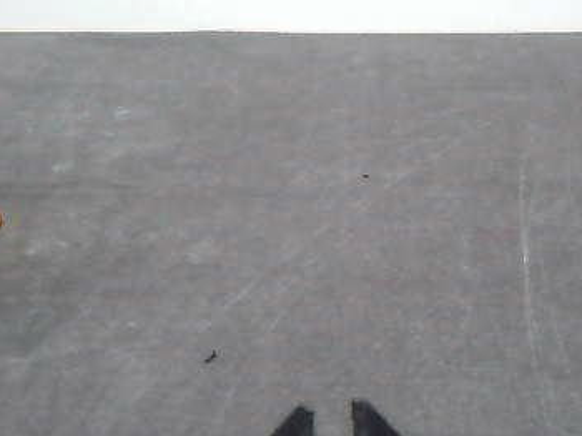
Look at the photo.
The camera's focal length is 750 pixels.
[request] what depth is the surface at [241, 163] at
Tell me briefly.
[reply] Around 18.3 inches.
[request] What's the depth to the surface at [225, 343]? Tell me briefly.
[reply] Estimated at 12.6 inches.
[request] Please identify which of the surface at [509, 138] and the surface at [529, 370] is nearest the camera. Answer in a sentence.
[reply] It's the surface at [529, 370].
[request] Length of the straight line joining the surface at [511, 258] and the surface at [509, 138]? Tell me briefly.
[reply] Close to 5.7 inches.
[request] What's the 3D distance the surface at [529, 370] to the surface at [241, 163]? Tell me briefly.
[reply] About 9.0 inches apart.
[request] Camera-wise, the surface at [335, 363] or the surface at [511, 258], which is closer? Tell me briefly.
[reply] The surface at [335, 363], I think.
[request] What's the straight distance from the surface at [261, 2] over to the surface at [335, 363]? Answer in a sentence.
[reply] I get 18.1 inches.
